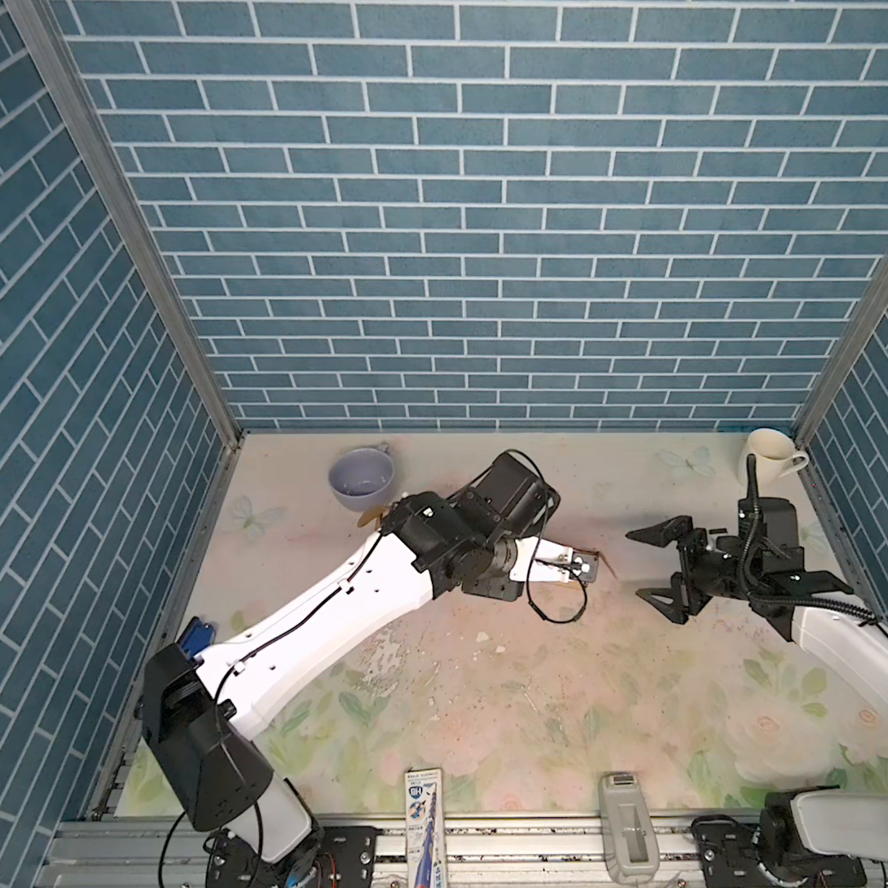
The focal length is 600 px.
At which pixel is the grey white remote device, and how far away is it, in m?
(630, 850), 0.719 m
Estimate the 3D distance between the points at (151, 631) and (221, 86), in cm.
82.5
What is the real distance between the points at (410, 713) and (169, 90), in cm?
91.5
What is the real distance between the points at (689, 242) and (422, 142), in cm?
44.1
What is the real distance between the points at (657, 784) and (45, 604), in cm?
82.6
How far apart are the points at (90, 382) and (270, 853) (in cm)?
66.4
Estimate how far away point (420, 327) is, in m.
1.085
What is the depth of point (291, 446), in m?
1.237
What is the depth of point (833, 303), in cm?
105.7
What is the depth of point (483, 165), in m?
0.871
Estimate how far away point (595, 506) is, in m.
1.136
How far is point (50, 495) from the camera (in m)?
0.761
